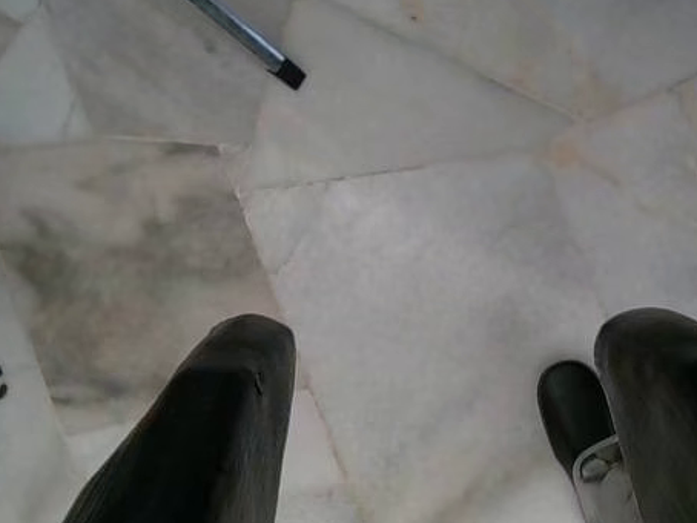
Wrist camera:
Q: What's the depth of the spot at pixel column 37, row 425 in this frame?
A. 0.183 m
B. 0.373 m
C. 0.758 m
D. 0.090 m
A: C
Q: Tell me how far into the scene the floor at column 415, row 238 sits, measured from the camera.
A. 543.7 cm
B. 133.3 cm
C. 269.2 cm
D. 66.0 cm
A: D
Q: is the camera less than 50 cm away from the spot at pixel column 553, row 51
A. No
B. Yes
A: A
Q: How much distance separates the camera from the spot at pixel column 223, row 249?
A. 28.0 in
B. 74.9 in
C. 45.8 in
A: A
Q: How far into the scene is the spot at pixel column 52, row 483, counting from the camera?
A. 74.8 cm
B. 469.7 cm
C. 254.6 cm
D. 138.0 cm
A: A
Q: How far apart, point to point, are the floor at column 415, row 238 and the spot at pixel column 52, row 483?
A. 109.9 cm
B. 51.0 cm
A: B
